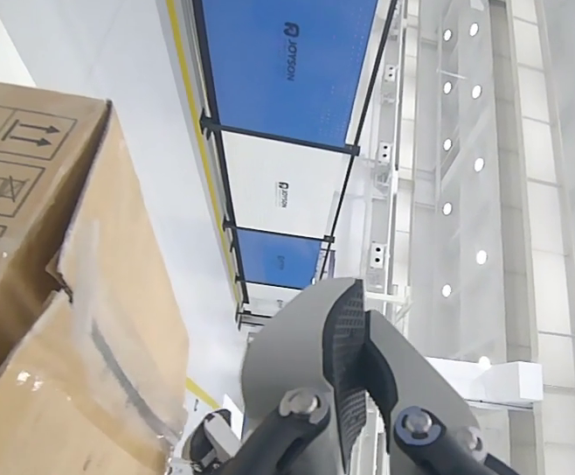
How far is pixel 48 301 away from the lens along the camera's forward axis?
8.55 inches

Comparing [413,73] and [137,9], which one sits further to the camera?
[413,73]

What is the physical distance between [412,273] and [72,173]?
427.15 inches

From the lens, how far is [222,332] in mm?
5302

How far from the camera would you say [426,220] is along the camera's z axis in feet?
35.63

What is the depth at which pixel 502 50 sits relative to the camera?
10.64 m

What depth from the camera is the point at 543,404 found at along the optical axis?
7.13m

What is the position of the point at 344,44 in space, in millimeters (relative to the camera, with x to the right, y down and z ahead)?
(336, -1120, 2611)

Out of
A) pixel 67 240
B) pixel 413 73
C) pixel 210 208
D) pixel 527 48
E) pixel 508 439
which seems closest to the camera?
pixel 67 240

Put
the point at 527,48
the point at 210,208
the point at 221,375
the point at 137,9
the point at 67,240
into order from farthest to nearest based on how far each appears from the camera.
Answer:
the point at 527,48, the point at 221,375, the point at 210,208, the point at 137,9, the point at 67,240

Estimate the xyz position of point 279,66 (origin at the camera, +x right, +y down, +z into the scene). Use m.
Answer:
(-0.043, -1.051, 2.838)

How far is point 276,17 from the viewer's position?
256.0cm

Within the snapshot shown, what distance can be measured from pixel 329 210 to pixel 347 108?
4.035 feet

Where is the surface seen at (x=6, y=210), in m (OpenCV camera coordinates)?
(-0.125, -0.011, 0.209)

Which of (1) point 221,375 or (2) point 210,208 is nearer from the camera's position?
(2) point 210,208

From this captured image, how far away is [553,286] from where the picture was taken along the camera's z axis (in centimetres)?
809.5

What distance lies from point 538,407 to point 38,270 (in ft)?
30.00

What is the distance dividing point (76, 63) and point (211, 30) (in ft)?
4.08

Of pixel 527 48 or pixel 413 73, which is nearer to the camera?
pixel 527 48

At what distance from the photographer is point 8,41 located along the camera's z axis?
0.42 meters

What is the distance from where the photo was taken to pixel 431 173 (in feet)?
36.78

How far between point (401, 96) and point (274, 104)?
9598 millimetres

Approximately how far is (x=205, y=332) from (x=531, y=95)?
942.1 cm
